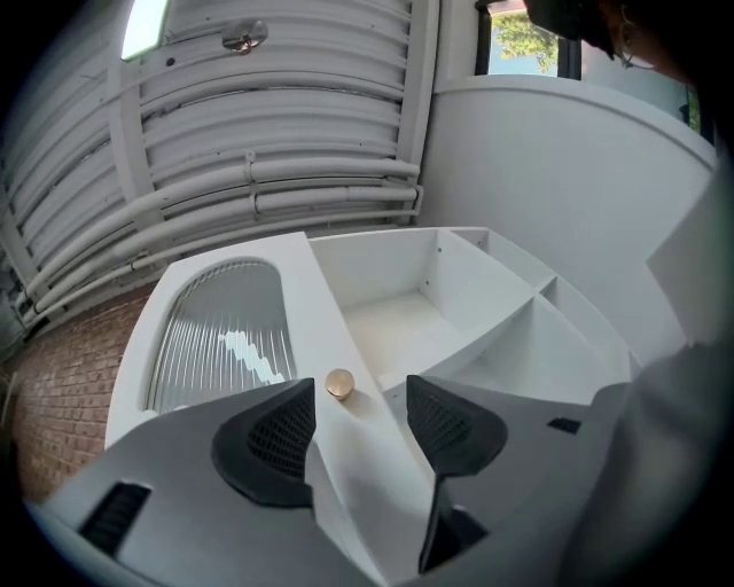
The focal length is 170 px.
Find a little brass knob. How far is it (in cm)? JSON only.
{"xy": [338, 385], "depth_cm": 11.4}
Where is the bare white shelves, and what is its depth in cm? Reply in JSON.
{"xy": [401, 321], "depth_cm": 52.5}
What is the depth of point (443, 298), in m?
0.54
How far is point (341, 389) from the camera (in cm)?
11.2
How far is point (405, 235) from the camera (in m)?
0.46
